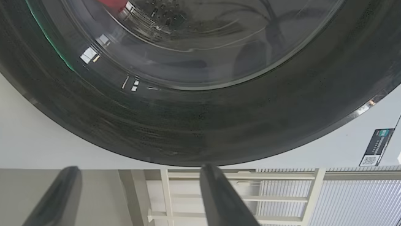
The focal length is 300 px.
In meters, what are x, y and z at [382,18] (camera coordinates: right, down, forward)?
(0.168, -0.088, 0.322)

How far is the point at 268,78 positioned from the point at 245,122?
2.29 inches

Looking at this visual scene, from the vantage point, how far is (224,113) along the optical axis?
388 mm

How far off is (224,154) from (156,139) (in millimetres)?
85

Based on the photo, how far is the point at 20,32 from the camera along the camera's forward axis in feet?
1.012

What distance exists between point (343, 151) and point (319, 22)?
6.37 inches

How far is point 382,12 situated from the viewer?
32.0 centimetres

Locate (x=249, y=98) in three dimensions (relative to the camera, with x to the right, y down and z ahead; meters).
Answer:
(0.058, -0.016, 0.386)

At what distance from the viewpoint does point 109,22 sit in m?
0.371

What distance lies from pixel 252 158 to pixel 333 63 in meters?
0.132

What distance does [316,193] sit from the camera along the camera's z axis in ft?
5.294

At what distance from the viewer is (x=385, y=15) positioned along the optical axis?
12.58 inches

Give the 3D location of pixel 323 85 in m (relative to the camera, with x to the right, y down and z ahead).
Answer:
(0.130, -0.028, 0.357)

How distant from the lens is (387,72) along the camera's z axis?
32.9 centimetres

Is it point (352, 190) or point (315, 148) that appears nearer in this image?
point (315, 148)

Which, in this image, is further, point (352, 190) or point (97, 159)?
point (352, 190)

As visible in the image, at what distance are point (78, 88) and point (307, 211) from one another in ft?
5.264

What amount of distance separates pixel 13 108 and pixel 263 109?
0.332 metres

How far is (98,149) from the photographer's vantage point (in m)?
0.403

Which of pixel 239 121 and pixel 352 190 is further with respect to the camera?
pixel 352 190

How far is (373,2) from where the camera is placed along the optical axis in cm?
32.4
